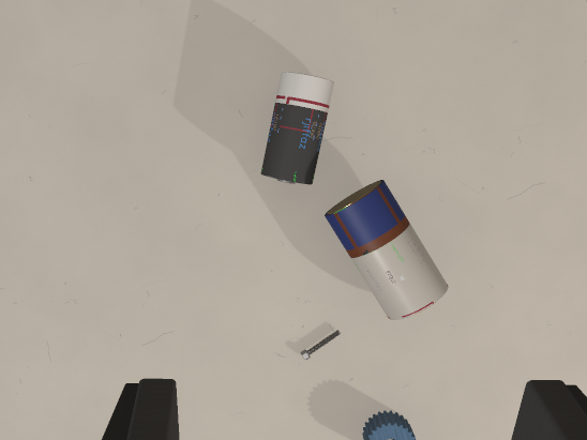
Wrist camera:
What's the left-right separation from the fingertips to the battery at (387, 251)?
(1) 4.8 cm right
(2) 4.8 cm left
(1)
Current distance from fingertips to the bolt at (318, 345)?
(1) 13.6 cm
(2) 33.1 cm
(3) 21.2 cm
(3)
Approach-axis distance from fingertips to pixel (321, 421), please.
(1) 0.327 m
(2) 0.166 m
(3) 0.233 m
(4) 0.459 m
(2)
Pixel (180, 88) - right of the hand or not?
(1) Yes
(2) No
(2)
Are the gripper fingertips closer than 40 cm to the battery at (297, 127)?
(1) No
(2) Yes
(2)
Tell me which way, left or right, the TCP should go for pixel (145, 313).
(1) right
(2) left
(2)
